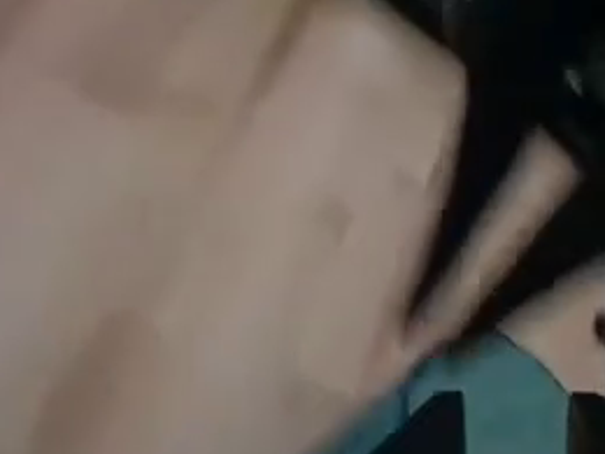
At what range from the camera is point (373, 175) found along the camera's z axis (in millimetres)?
532

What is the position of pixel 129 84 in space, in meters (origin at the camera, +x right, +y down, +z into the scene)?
(-0.094, -0.079, 0.463)

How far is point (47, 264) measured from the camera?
0.381m

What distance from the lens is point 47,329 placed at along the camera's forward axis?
36.4cm

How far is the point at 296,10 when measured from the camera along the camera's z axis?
581mm

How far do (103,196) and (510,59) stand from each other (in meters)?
0.290

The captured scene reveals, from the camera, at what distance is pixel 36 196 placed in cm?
39.6

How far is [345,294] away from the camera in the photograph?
0.464 meters

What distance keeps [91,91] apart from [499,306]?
0.315m

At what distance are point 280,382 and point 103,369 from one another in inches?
3.60

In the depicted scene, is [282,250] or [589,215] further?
[282,250]

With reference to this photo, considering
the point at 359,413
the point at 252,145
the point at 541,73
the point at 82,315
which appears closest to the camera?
the point at 541,73

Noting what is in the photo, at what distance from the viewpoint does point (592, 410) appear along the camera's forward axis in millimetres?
89

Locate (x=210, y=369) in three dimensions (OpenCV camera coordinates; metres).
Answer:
(-0.045, 0.073, 0.393)

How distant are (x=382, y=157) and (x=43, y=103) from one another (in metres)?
0.224

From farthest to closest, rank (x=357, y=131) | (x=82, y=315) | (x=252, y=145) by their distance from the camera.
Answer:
(x=357, y=131), (x=252, y=145), (x=82, y=315)

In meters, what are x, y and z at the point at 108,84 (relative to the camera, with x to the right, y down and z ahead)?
(-0.104, -0.077, 0.455)

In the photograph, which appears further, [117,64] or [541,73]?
[117,64]

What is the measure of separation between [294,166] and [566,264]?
327mm

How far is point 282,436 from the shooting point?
39.2cm

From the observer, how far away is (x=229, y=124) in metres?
0.488

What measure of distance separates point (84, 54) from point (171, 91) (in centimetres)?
4.9

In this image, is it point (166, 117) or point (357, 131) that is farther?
point (357, 131)
